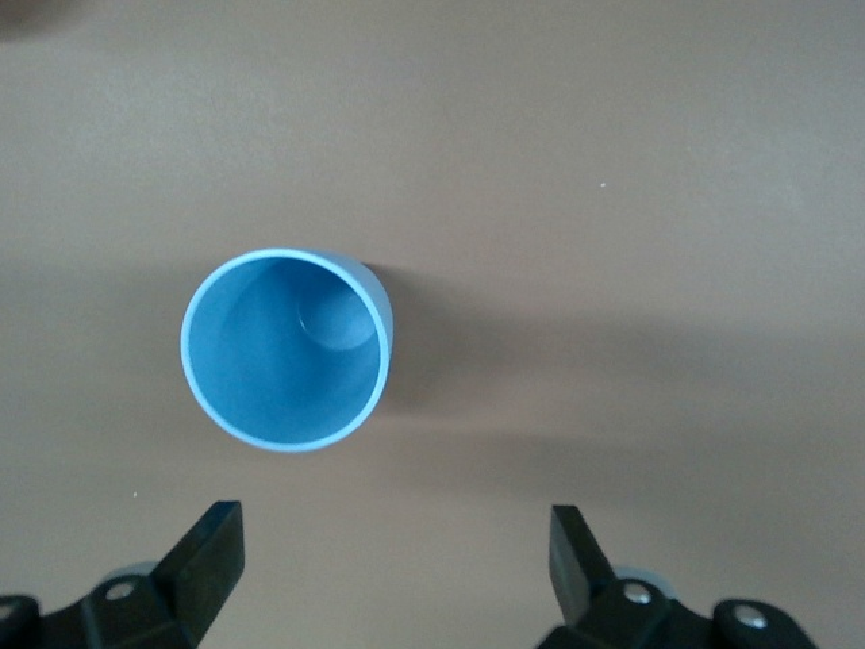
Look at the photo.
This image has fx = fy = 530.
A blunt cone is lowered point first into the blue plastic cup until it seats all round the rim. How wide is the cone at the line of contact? 0.074m
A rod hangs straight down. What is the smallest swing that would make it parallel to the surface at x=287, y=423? 3°
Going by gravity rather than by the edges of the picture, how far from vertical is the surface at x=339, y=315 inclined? 88°
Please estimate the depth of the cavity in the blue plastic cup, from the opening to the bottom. 0.103m
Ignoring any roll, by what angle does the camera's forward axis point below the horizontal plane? 78°
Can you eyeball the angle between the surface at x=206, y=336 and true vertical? 4°
